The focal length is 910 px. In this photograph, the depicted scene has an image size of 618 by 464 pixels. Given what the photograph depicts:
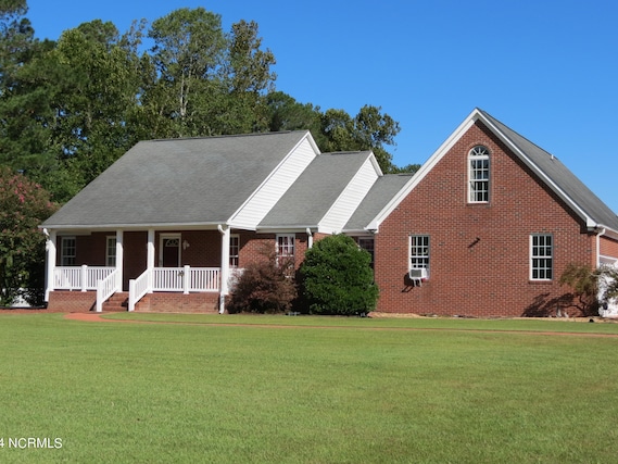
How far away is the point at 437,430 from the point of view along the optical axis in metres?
8.82

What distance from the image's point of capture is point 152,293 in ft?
111

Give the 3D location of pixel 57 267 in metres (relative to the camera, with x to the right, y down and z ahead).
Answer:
(-9.97, 1.42, 35.85)

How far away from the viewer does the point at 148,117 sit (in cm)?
5345

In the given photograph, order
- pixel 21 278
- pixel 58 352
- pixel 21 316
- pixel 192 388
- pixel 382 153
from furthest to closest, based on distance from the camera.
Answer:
pixel 382 153
pixel 21 278
pixel 21 316
pixel 58 352
pixel 192 388

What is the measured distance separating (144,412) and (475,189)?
75.4 feet

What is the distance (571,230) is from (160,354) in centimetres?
1795

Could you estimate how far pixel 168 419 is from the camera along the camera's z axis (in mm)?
9280

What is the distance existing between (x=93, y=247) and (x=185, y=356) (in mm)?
23847

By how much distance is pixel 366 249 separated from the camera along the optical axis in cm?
3474

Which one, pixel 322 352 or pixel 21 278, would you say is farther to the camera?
pixel 21 278

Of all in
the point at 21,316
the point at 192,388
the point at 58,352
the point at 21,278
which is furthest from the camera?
the point at 21,278

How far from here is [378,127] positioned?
65042mm

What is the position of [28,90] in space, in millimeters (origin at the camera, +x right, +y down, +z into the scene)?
(-15348, -7734, 49659)

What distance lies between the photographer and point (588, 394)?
11.0 m

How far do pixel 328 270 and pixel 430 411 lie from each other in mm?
21530

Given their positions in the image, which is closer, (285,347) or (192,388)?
(192,388)

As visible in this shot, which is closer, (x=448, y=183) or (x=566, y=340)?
(x=566, y=340)

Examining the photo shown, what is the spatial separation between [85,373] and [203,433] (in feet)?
15.0

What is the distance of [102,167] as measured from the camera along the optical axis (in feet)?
172

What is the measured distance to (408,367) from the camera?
13517 mm

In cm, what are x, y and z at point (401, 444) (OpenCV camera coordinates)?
(84, 193, 822)

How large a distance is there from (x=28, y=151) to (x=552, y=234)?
96.3 ft
